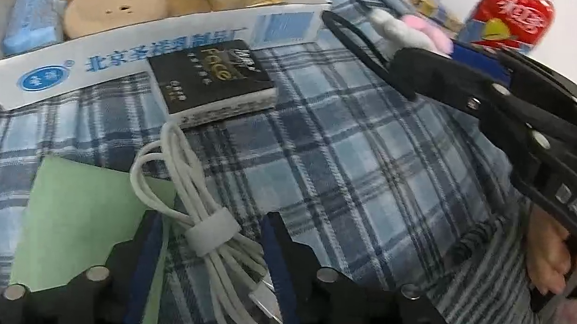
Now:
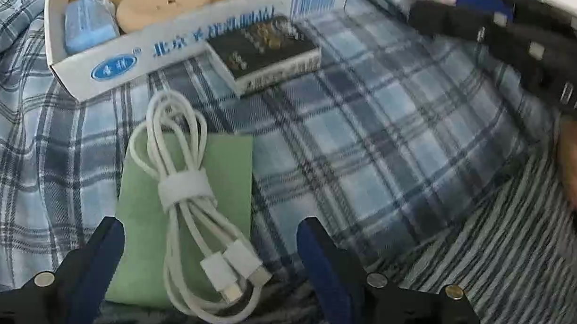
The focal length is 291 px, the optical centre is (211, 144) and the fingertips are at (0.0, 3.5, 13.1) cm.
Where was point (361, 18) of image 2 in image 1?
[333, 55]
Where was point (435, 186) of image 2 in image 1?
[387, 256]
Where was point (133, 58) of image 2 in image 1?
[65, 70]
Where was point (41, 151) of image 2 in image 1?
out of view
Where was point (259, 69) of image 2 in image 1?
[199, 104]
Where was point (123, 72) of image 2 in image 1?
[52, 84]
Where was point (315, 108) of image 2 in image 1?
[260, 156]
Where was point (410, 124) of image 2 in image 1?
[368, 183]
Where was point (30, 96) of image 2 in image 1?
out of view
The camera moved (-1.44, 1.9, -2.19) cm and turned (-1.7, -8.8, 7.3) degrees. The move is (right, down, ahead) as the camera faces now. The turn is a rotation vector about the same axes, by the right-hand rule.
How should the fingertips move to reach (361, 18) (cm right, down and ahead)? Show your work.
In image 1: (333, 55)
Lens distortion: too large to triangulate
Estimated depth ≈ 21.7 cm
Right of the camera ≈ 13.5 cm
Down from the camera ≈ -11.3 cm
Offset = (right, down, depth) - fingertips = (13.5, -11.3, 21.7) - (0.0, 3.5, 13.1) = (13.5, -14.8, 8.6) cm
Between the fingers? no
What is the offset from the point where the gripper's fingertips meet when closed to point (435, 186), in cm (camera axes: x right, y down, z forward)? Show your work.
In image 1: (387, 256)
Lens distortion: too large to triangulate
Estimated depth ≈ 13.8 cm
Right of the camera ≈ 13.8 cm
Down from the camera ≈ 2.6 cm
Offset = (right, down, depth) - fingertips = (13.8, 2.6, 13.8) - (0.0, 3.5, 13.1) = (13.8, -0.9, 0.7) cm
Between the fingers? no
